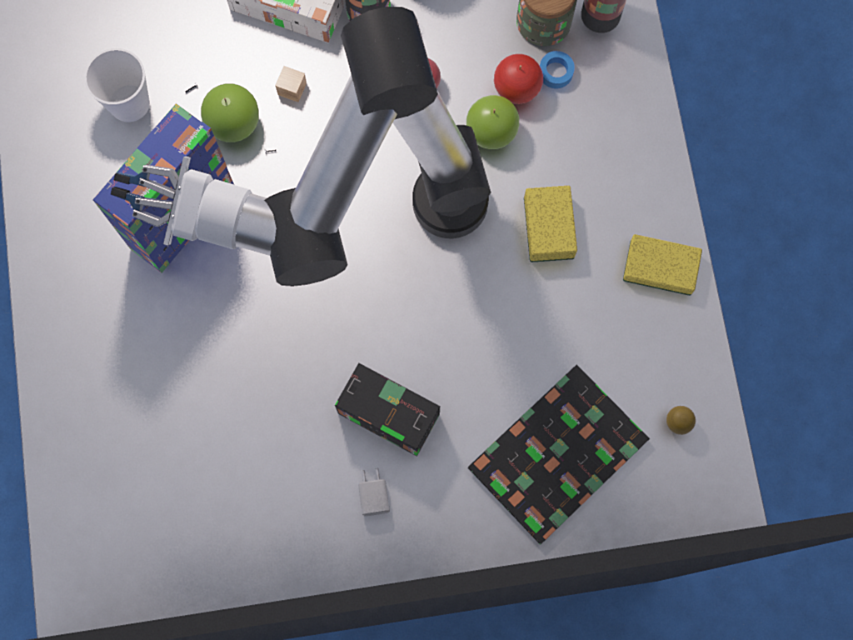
Please report the distance between the lens and the plug near (373, 496). Use m.
1.73
The plug near (373, 496) to the box near (387, 409), how far, in m?
0.12
Which is the more distant of the sponge near (662, 264) and point (851, 237)?
point (851, 237)
